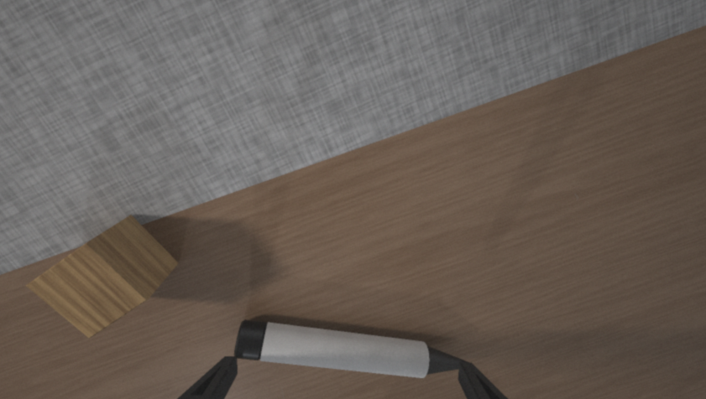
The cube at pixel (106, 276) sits 4.5 inches from the camera.
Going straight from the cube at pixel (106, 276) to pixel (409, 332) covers 5.3 inches.
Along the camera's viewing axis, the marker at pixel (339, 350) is 5.9 inches out.
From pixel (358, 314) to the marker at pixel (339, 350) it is 0.8 inches.
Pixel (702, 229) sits 6.6 inches from the camera.
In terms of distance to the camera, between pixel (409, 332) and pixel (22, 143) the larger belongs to pixel (409, 332).
